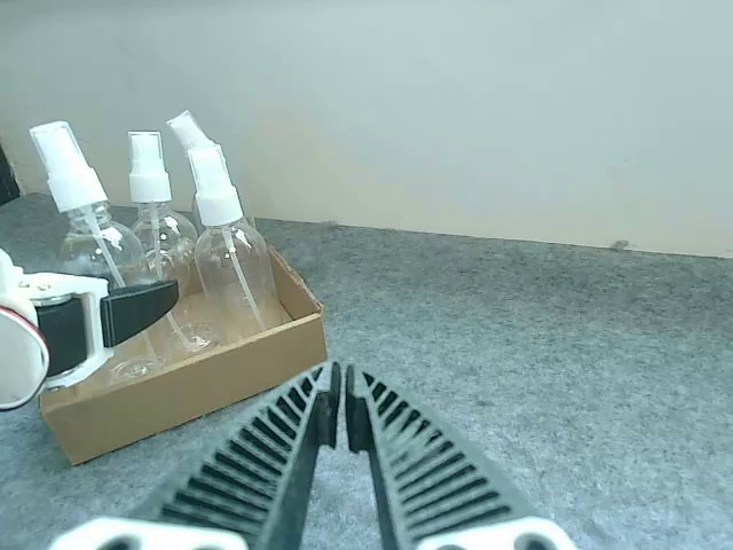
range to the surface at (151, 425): 0.286 metres
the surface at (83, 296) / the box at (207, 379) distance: 0.085 metres
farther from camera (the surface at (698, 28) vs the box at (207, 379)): the surface at (698, 28)
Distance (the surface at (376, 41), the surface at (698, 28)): 0.231 metres
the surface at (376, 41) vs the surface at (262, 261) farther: the surface at (376, 41)
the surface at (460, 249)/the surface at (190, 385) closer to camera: the surface at (190, 385)
